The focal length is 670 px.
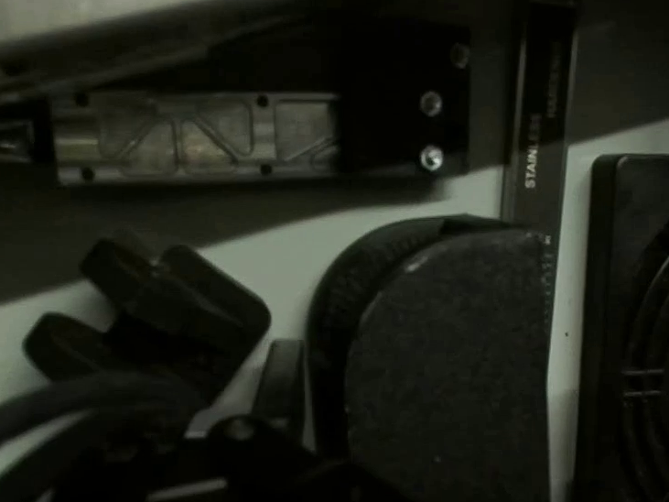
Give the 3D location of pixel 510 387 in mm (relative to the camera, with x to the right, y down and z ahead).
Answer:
(36, 28, 135)

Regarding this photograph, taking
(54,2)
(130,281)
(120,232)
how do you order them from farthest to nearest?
(120,232) → (130,281) → (54,2)

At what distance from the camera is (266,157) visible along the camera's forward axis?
15.7cm

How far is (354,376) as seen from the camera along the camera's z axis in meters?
0.129

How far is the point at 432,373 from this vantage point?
132mm

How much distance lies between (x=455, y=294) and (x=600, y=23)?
0.307 feet

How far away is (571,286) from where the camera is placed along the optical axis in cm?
18.2

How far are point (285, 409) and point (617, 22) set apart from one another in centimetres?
13.3

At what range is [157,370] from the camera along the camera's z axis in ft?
0.488

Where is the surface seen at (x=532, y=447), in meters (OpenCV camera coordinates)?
(0.041, 0.041, 0.138)

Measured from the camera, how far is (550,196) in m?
0.175

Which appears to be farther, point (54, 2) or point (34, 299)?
point (34, 299)

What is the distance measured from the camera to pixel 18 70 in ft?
0.329

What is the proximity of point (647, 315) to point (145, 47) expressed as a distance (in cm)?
14.4

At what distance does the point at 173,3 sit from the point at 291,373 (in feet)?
0.247

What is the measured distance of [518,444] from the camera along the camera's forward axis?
137 mm

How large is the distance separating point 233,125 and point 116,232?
36 mm

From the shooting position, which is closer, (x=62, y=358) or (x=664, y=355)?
(x=62, y=358)

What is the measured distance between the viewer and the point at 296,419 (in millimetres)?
137

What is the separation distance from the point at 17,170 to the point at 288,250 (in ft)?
0.210

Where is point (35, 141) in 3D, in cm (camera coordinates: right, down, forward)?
(-6.4, -2.3, 14.7)

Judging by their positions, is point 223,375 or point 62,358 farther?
point 223,375

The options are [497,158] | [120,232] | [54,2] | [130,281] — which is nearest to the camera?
[54,2]
